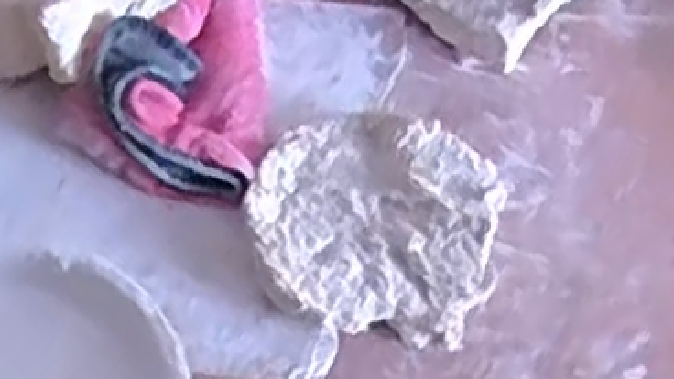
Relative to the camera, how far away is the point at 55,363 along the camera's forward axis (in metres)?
0.49

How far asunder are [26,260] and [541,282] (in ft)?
0.78

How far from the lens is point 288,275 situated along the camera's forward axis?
1.805 ft

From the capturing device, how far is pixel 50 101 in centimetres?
60.7

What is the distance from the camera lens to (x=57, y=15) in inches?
21.97

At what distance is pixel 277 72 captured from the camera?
0.64m

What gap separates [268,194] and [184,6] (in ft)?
0.39

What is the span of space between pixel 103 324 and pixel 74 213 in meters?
0.10

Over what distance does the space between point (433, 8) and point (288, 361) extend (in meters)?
0.21

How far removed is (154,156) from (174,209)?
30mm

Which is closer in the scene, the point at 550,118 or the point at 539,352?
the point at 539,352

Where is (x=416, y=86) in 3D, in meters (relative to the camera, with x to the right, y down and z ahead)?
(0.042, -0.054, 0.641)

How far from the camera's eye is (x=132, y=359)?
1.591 feet

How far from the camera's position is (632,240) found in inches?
23.43

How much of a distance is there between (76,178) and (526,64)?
0.25m

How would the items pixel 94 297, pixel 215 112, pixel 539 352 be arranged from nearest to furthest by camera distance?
pixel 94 297, pixel 539 352, pixel 215 112

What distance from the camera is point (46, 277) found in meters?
0.51

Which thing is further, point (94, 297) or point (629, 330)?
point (629, 330)

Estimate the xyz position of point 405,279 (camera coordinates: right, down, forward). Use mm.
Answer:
(31, 41, 558)

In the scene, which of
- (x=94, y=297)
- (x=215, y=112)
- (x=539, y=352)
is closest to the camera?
(x=94, y=297)

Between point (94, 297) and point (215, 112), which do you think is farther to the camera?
point (215, 112)

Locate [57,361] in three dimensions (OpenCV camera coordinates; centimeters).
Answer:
(-11.4, 7.0, 48.8)

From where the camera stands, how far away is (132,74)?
57.8 cm
